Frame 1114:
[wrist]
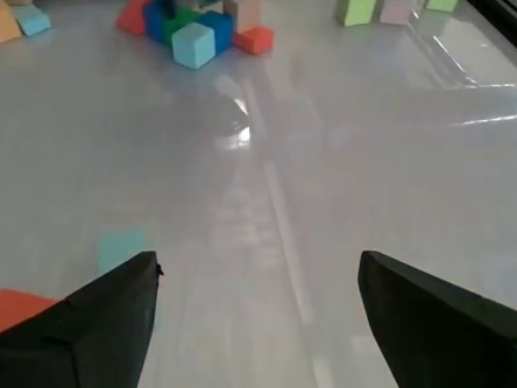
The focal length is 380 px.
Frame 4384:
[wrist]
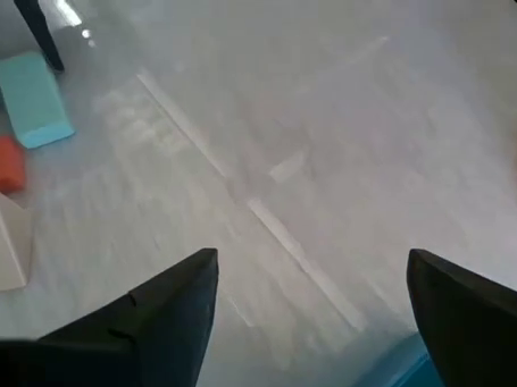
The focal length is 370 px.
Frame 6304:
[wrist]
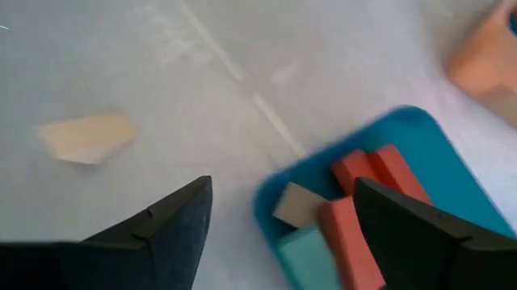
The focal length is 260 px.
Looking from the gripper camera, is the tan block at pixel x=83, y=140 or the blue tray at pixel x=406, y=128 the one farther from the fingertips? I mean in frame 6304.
tan block
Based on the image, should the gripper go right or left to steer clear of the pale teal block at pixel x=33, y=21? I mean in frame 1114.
right
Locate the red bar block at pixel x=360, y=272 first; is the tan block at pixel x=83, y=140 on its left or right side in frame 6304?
left
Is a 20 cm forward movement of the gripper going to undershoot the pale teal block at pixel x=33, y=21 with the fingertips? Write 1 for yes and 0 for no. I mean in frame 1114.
1
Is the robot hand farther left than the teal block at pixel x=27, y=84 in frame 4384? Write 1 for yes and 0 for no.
0
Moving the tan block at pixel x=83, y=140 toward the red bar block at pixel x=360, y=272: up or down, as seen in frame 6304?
down
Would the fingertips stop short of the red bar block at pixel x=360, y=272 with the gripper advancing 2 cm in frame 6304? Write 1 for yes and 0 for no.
1
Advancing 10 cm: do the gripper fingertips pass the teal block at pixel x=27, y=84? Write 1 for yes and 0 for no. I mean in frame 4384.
0
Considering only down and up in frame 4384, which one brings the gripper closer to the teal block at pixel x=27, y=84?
up
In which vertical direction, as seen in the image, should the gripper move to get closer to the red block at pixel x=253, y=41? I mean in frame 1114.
up
